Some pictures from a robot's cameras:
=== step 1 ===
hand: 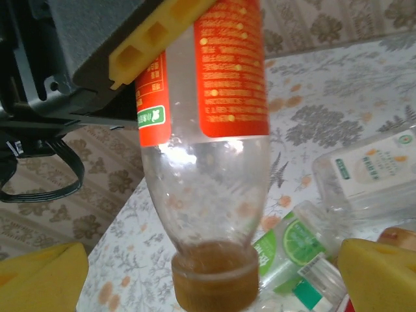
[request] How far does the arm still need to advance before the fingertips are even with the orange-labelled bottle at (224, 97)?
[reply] 2.0 cm
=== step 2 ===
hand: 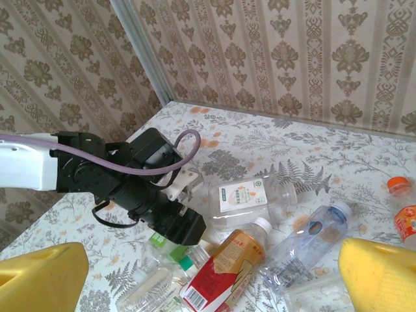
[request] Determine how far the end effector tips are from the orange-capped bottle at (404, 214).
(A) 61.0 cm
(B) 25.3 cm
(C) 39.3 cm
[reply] (C) 39.3 cm
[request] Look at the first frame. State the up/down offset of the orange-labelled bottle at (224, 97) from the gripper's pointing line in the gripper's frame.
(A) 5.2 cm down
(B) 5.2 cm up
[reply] (B) 5.2 cm up
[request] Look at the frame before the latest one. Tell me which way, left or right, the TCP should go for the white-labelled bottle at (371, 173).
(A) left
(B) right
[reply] (B) right
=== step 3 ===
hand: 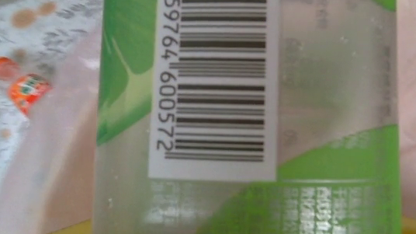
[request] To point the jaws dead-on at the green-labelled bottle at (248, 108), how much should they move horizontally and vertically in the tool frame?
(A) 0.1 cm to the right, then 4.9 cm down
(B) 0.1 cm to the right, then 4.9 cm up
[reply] (B) 0.1 cm to the right, then 4.9 cm up
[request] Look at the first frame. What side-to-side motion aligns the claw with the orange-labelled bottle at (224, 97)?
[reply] 0.4 cm to the right
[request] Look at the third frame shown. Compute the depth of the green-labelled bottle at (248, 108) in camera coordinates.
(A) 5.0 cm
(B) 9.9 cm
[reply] (A) 5.0 cm
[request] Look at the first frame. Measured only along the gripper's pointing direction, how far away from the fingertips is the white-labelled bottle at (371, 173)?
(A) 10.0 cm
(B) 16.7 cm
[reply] (B) 16.7 cm
